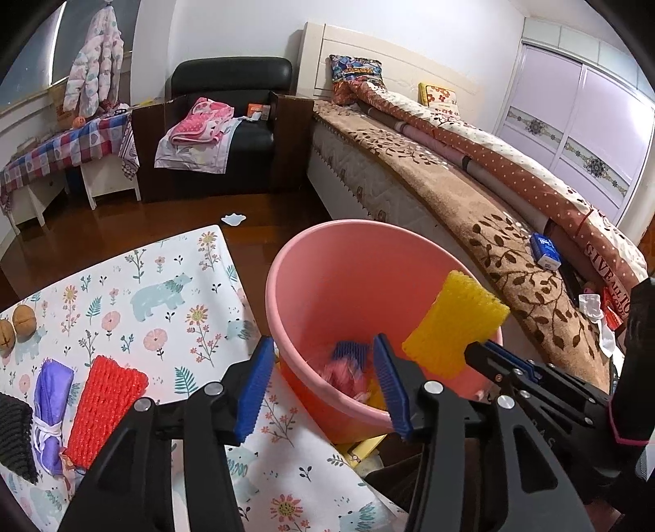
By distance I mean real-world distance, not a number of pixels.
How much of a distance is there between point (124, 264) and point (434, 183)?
1.962 ft

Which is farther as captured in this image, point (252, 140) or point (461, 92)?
point (461, 92)

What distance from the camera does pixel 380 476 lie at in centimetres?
32.5

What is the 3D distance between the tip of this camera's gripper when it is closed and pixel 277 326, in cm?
4.3

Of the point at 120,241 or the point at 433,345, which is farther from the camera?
the point at 120,241

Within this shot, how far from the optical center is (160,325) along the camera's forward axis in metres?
0.180

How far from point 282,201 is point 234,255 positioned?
0.446 metres

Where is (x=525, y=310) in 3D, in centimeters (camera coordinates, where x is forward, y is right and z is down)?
(30.2, 31.2, 5.1)

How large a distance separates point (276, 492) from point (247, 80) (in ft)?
5.814

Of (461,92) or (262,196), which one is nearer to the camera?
(262,196)

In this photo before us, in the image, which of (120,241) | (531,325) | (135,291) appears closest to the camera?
(135,291)

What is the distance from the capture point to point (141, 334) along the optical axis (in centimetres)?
17.0

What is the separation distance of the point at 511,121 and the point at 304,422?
321.7 centimetres

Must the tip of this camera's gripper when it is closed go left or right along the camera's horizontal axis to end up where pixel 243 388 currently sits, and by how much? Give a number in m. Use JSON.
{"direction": "left", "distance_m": 0.028}

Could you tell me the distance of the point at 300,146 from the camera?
3.729 ft

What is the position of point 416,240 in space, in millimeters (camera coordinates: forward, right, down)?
(281, 107, -44)

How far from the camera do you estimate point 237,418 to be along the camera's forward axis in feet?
0.215

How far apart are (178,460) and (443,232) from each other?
21.31 inches

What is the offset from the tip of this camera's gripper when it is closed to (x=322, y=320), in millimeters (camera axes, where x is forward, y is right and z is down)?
(216, -4, 24)

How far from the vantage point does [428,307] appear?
30.0 cm

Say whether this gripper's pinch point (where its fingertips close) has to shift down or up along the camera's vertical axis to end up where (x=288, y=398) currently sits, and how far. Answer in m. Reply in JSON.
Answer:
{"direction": "down", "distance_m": 0.048}

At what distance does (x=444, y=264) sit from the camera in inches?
10.71

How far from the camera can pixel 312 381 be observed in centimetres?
13.9

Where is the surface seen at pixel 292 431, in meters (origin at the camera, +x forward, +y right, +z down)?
(0.142, -0.022, 0.100)

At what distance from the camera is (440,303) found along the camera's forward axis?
0.170 metres

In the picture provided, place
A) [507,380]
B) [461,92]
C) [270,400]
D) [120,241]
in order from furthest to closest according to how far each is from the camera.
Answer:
[461,92]
[120,241]
[270,400]
[507,380]

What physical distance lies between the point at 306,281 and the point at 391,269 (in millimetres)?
109
